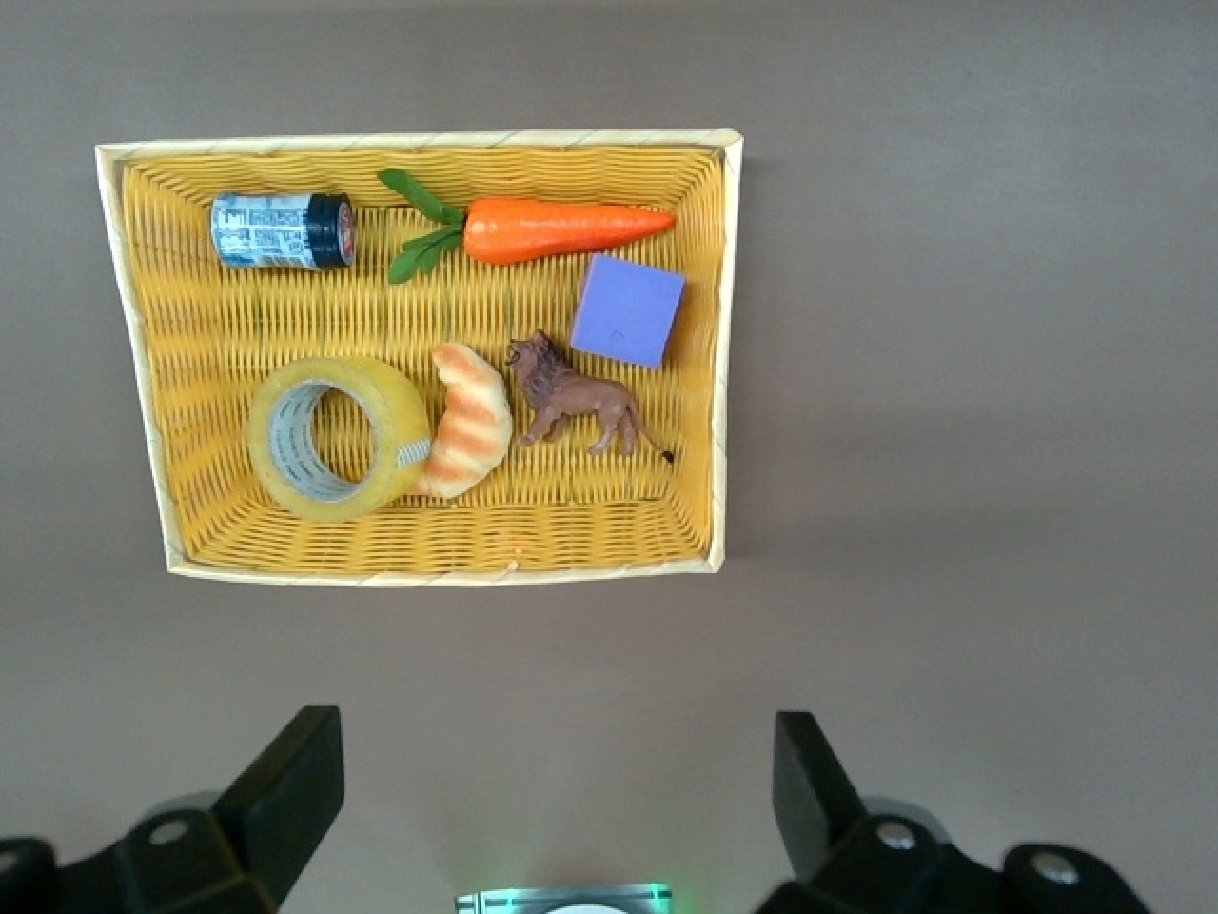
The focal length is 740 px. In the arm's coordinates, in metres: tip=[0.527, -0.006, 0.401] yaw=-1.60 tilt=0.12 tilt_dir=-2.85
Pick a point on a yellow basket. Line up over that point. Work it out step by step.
Yellow basket: pixel (722, 343)
Spot straight below the gripper: (574, 422)
Gap right in the image ≈ 0.097 m
Gap up in the image ≈ 0.061 m
Image right, in the arm's axes = (cos(yaw), sin(yaw)) = (cos(-1.60), sin(-1.60)) = (-0.029, -1.000)
Image up, in the arm's axes = (-sin(yaw), cos(yaw)) = (1.000, -0.029)
Move = gap right × image right + gap up × image up = 0.097 × (-0.029, -1.000) + 0.061 × (1.000, -0.029) = (0.058, -0.099) m
Goal = tip + move = (0.527, -0.006) + (0.058, -0.099) = (0.585, -0.105) m
Length of the move = √(0.058² + (-0.099)²) = 0.115 m
Lined up already (within 0.02 m)? 0.115 ≥ 0.02, so no
